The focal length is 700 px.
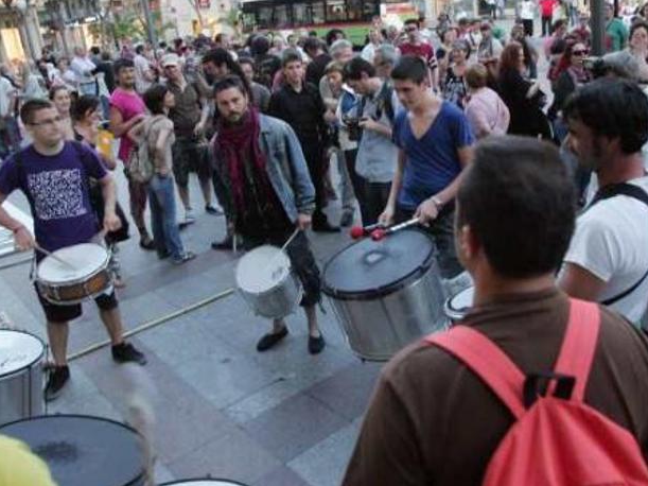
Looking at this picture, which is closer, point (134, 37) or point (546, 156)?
point (546, 156)

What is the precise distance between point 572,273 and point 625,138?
513mm

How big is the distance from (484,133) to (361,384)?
2.55 meters

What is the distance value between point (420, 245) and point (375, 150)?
2.13 metres

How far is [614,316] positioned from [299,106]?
5589 millimetres

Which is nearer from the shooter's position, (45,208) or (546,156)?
(546,156)

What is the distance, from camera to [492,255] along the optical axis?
1.36 metres

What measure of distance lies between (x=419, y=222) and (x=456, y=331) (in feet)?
8.57

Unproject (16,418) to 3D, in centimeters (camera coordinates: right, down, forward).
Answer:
(-144, 82, 321)

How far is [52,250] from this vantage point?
443cm

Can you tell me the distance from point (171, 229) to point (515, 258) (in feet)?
18.7

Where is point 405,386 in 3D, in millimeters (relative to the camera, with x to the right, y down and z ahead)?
(152, 269, 1303)

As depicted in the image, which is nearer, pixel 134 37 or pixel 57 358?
pixel 57 358

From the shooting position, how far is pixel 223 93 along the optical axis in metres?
4.41

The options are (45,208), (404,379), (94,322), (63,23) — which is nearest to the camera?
(404,379)

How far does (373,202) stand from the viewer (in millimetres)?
5721

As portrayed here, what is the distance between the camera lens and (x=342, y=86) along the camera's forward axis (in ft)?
23.6

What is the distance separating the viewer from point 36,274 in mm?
4117

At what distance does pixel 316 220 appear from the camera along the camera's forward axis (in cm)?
718

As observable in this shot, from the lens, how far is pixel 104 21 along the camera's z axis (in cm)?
3892

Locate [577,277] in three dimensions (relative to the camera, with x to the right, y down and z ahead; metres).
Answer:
(0.73, 0.10, 2.03)

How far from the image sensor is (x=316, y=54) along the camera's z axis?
925cm

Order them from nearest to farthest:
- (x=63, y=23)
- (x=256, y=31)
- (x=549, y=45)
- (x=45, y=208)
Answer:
(x=45, y=208), (x=549, y=45), (x=256, y=31), (x=63, y=23)
